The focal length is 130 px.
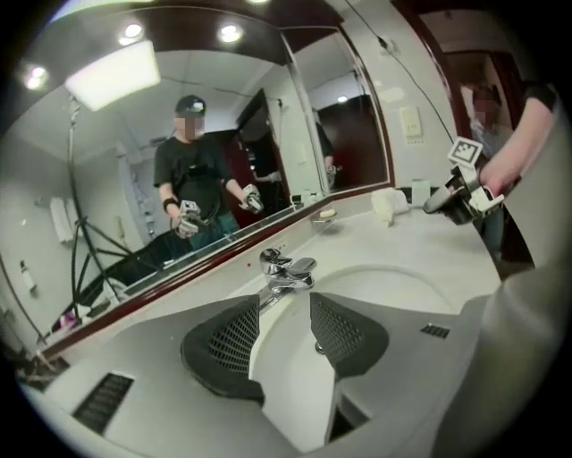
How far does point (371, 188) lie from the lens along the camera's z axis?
593 mm

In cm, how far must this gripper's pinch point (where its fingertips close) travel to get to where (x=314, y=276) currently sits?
25.5

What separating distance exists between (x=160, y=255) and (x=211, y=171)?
167.8 centimetres

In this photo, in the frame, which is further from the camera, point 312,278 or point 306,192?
point 306,192

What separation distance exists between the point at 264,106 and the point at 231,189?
903mm

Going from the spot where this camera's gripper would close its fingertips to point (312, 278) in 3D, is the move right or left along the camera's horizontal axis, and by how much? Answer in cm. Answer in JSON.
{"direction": "right", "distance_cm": 4.1}

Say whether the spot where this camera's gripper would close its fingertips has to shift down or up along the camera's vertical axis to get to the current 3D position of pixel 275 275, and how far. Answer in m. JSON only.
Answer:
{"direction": "down", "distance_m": 0.052}

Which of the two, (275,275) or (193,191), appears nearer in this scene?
(275,275)

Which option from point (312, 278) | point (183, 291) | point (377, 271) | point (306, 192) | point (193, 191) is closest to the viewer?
point (312, 278)

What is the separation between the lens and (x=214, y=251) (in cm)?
32.0

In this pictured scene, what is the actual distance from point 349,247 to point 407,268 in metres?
0.186

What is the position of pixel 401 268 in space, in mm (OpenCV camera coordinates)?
(297, 106, 270)

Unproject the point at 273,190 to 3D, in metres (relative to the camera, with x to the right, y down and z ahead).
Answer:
(-0.161, -0.522, 1.912)

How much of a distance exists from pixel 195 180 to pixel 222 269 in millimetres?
747

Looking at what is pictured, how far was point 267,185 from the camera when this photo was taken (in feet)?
6.192

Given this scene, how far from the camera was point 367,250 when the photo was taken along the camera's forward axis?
37.5 centimetres

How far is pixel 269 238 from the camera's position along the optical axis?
1.337 feet

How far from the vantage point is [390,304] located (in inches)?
10.98

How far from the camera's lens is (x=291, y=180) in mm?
1171

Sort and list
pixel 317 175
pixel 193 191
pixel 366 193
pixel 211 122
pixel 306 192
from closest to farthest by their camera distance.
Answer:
1. pixel 366 193
2. pixel 193 191
3. pixel 317 175
4. pixel 306 192
5. pixel 211 122

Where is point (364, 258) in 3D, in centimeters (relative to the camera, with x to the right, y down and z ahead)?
(22.8, 8.9, 34.8)

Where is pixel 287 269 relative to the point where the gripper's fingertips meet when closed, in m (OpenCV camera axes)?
(-0.001, 0.042, 0.182)

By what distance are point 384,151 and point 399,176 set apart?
0.153 m

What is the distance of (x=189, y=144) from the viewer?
71.8cm

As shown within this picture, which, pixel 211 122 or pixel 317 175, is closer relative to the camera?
pixel 317 175

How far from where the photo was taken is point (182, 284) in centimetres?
26.2

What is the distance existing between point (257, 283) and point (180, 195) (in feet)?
2.562
